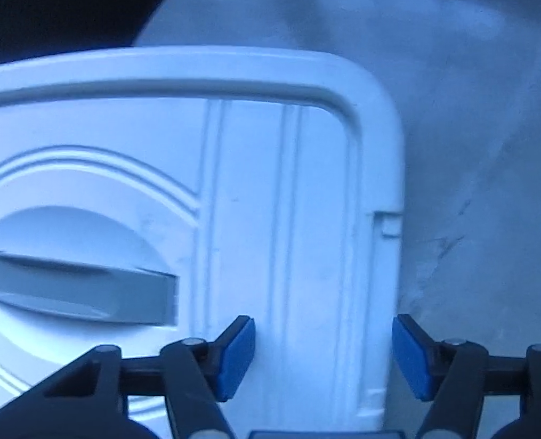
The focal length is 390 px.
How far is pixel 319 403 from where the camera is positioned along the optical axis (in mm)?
123

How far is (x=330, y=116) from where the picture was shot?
0.126 m

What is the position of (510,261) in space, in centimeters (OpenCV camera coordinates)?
(9.7, 1.7, 14.0)

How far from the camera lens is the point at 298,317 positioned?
12.6 cm

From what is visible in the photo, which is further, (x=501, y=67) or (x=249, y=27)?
(x=249, y=27)

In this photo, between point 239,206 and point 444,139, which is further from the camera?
point 444,139

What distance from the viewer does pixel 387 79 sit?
0.522 ft

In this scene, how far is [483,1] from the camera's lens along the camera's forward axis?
14.6 centimetres

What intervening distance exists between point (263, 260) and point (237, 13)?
0.130 metres

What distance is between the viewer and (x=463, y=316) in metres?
0.145

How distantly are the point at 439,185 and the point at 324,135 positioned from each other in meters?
0.058

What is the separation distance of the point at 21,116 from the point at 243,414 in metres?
0.149

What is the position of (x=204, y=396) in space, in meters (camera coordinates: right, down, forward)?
(-0.013, 0.034, 0.071)

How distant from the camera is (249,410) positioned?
12.7cm

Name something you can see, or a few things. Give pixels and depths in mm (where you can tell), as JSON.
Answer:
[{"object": "grey recessed handle", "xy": [74, 285]}, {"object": "white plastic box lid", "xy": [159, 203], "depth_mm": 134}]

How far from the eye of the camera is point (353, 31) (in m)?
0.164

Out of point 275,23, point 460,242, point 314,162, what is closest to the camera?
point 314,162

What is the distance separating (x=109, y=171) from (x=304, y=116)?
0.072 m
